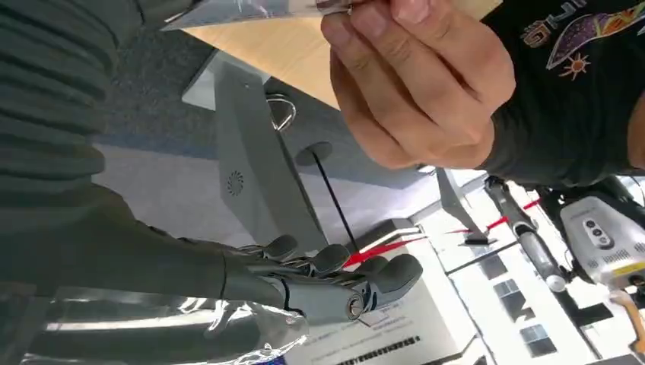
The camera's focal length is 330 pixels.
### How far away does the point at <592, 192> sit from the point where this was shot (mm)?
1488mm.

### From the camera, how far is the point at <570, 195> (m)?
1.571m.

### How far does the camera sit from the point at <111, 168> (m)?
1.638m.

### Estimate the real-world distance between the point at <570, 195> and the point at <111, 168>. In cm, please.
225.6cm.

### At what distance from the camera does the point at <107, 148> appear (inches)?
59.7in.

